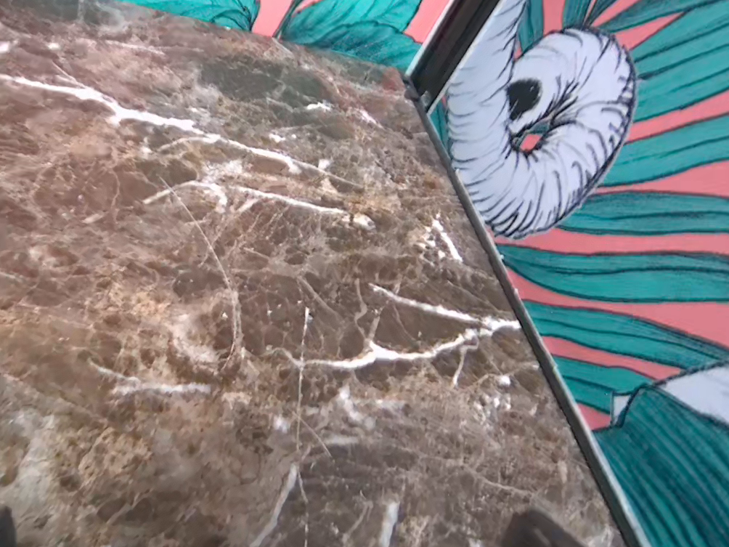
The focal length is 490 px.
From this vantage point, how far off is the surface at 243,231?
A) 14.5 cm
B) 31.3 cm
B) 31.3 cm
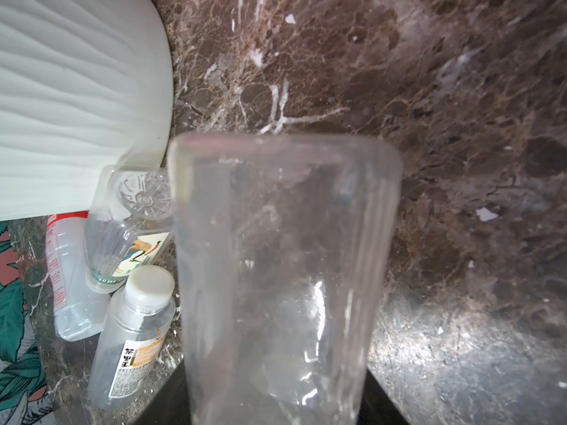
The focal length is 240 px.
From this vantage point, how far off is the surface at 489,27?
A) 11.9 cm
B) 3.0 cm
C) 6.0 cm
A) 11.9 cm
